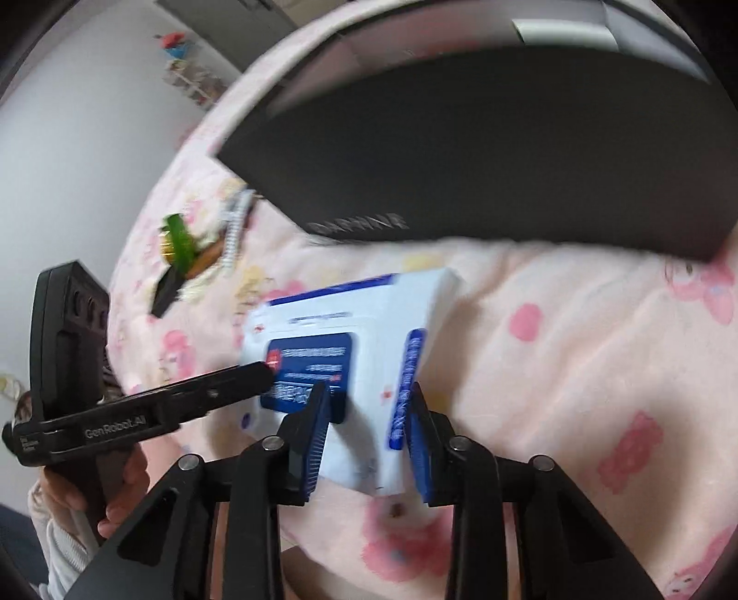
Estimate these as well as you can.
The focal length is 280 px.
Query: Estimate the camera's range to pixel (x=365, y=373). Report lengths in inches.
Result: 4.7 inches.
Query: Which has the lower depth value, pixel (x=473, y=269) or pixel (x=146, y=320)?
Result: Pixel (x=473, y=269).
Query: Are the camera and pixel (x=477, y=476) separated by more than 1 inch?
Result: Yes.
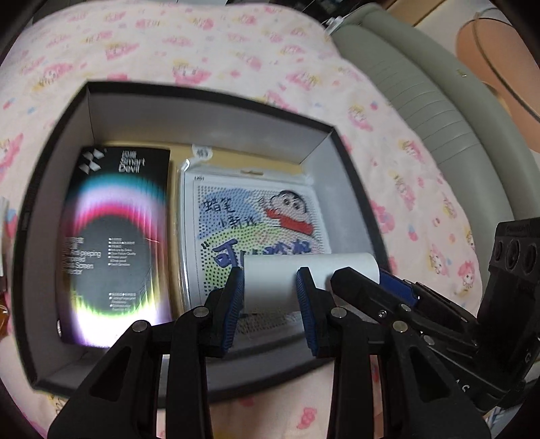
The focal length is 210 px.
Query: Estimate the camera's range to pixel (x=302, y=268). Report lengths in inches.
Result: 4.7 inches.
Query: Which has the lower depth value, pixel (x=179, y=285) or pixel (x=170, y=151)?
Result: Pixel (x=179, y=285).
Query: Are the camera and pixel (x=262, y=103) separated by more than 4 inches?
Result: Yes.
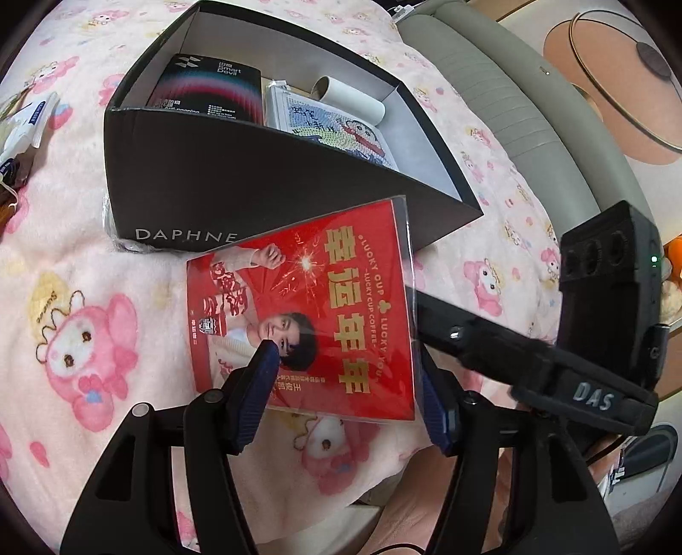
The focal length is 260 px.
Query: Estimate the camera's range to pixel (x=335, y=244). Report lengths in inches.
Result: 4.1 inches.
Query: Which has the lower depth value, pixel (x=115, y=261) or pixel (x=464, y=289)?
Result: Pixel (x=115, y=261).
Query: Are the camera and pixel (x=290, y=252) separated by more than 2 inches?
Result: Yes.
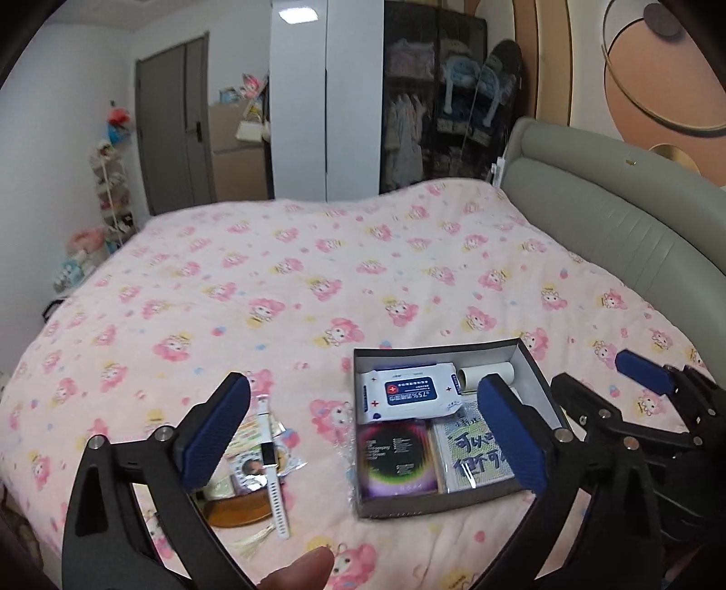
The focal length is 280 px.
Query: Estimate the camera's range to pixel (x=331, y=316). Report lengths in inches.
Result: 24.3 inches.
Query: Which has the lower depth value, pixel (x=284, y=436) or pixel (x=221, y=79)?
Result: Pixel (x=284, y=436).
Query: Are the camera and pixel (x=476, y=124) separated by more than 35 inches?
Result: Yes.
